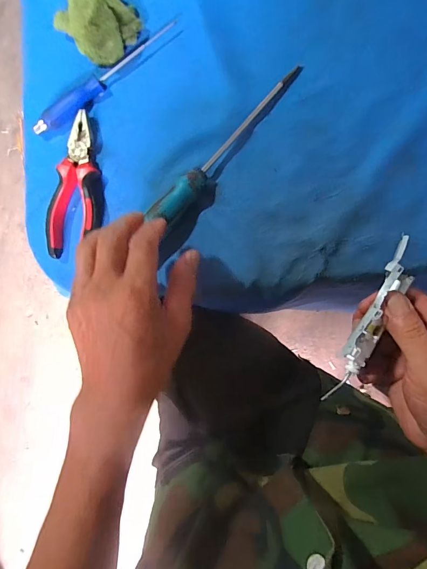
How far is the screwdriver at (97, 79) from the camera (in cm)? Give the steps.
Edge pixels: (35, 132), (175, 18)
Real size across the line of sight ≈ 20.0 cm
Size in the image = sqrt((175 - 35)^2 + (132 - 18)^2) = 181 px
Focal length ≈ 350 px
Distance from the camera = focal length * real size / size in the image = 350 * 20.0 / 181 = 38.7 cm
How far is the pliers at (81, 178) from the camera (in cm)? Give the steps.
Edge pixels: (79, 109), (58, 258)
Real size across the line of sight ≈ 16.3 cm
Size in the image = sqrt((79 - 58)^2 + (258 - 109)^2) = 150 px
Distance from the camera = focal length * real size / size in the image = 350 * 16.3 / 150 = 38.0 cm
